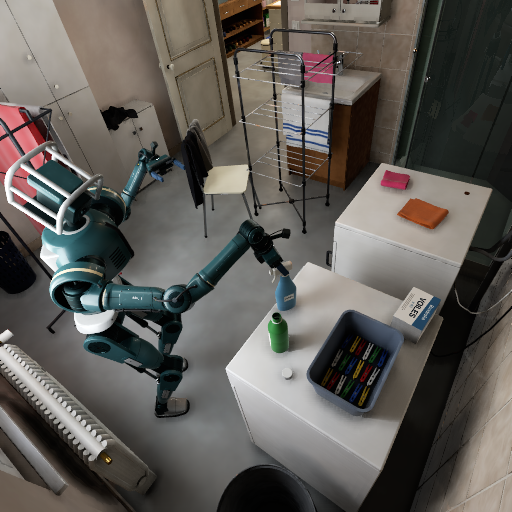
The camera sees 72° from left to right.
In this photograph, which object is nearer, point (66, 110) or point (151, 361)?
point (151, 361)

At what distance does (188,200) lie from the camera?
11.234 feet

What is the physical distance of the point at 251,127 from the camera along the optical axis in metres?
4.359

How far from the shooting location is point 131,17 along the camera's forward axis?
3.114m

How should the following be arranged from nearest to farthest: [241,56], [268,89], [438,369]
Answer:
[438,369], [268,89], [241,56]

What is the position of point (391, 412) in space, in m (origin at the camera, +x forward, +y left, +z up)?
(1.081, -0.419, -0.484)

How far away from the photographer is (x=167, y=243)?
3.018 meters

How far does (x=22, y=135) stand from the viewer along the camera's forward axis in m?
1.765

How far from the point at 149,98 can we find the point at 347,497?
11.987 ft

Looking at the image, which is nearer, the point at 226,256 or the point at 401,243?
the point at 226,256

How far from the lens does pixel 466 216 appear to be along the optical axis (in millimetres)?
1644

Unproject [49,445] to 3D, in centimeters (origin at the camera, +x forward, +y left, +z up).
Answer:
(151.4, 89.4, -82.0)

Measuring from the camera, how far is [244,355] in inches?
49.92

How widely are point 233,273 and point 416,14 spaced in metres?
2.340

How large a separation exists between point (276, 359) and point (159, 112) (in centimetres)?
330.3

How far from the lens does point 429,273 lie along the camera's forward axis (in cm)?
158.0

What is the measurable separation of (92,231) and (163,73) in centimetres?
271.1

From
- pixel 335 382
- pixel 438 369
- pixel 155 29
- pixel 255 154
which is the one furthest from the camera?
pixel 255 154

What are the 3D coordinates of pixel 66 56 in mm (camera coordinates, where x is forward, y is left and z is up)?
(2510, 1360, 1431)

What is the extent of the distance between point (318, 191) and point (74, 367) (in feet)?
8.015

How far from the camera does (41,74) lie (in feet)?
7.949

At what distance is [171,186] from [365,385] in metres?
3.000

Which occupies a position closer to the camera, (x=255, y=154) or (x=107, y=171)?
(x=107, y=171)
